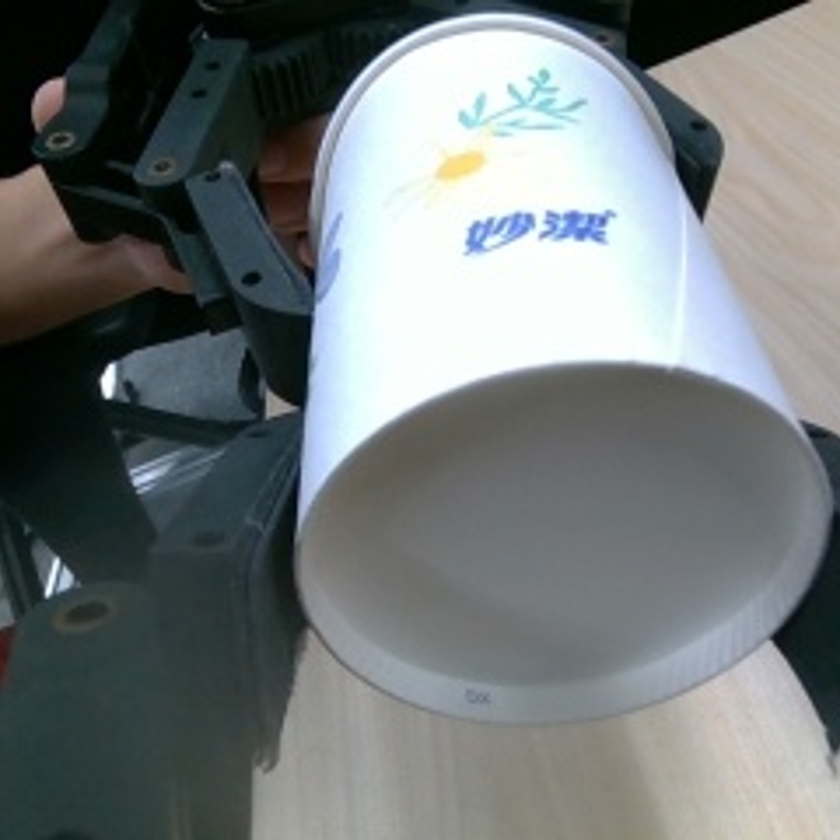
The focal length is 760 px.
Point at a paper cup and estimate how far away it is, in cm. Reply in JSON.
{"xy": [568, 502], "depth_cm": 7.1}
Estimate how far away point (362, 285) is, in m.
0.078
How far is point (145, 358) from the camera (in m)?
1.676
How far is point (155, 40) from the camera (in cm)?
16.3
